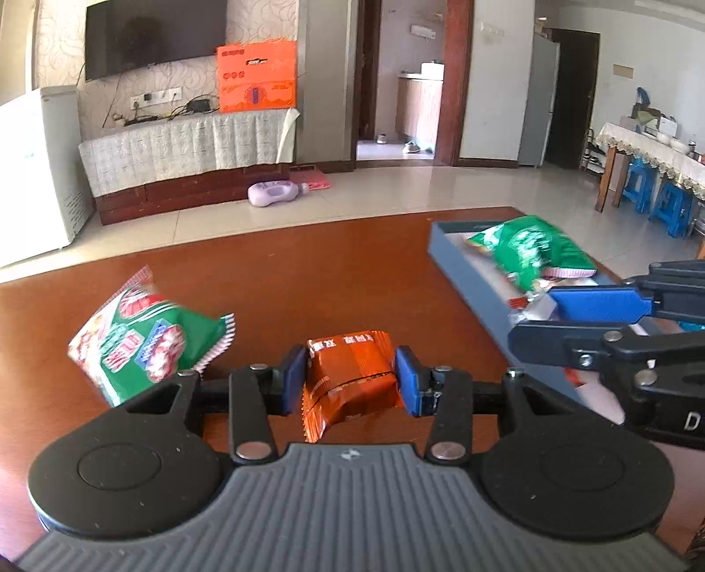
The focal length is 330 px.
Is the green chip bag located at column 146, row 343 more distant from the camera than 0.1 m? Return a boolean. True
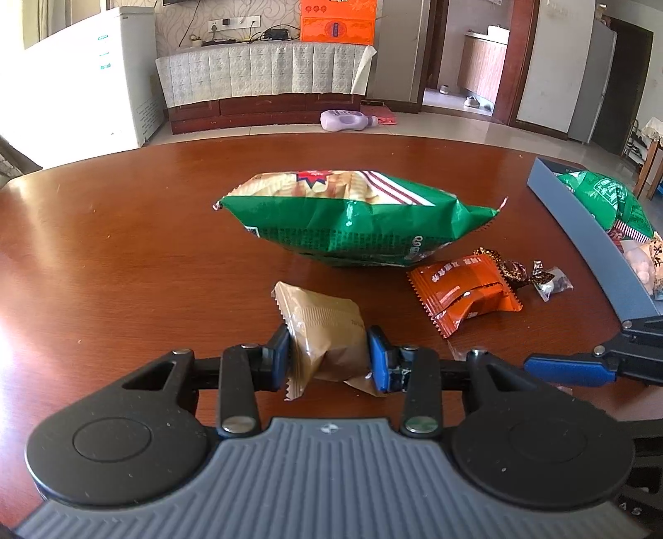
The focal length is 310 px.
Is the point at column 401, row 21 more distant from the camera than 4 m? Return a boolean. False
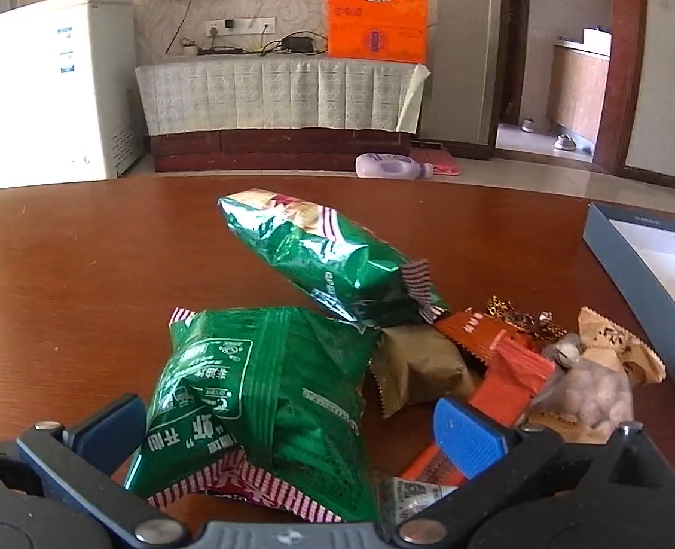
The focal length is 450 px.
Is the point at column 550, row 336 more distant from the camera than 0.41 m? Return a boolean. False
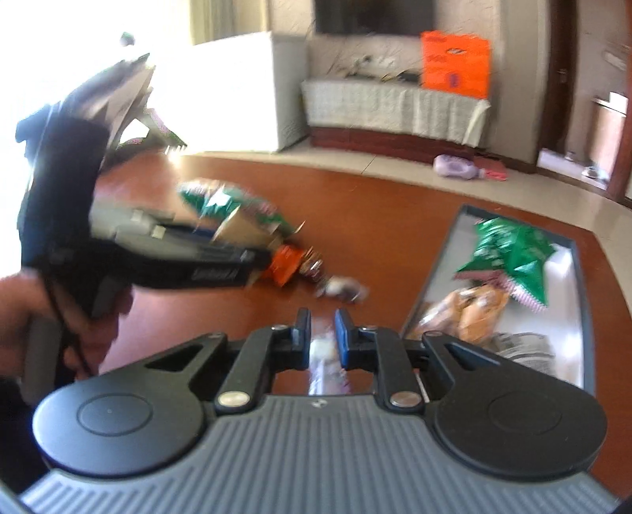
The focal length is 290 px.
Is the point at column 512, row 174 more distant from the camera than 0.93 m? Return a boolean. True
